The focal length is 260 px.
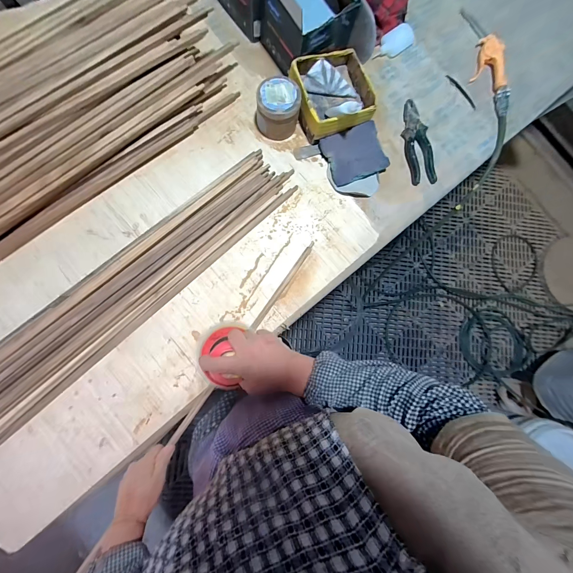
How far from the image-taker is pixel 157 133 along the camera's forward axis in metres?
0.509

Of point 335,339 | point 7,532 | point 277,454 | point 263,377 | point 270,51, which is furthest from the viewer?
point 335,339

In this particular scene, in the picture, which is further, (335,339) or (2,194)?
(335,339)

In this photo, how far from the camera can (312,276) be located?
52.0 cm

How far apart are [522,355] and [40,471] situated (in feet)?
5.607

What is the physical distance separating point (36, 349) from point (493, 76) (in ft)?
3.545

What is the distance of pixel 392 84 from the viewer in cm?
60.1

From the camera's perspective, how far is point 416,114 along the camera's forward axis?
57.4cm

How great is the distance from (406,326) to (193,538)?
1.222 m

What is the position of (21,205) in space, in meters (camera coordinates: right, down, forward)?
(-0.446, -0.137, 0.442)

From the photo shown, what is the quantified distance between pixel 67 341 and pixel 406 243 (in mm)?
1302

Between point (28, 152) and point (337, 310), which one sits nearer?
point (28, 152)

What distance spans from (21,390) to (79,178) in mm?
372

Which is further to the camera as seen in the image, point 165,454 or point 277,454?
point 165,454

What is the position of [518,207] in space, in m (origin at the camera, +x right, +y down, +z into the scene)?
(1.136, -0.388, 1.290)

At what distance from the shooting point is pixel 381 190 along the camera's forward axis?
0.558 m

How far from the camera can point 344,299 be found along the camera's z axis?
1242 mm

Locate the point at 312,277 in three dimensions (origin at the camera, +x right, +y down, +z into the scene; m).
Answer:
(0.052, -0.018, 0.519)

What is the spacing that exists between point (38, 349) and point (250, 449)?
43.2 cm

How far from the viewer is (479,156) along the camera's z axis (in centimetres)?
59.5

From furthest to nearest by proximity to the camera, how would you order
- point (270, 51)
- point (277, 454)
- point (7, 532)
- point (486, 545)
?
point (270, 51), point (7, 532), point (277, 454), point (486, 545)

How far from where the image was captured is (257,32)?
54.3 centimetres

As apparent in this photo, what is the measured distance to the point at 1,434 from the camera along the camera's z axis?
0.428 meters
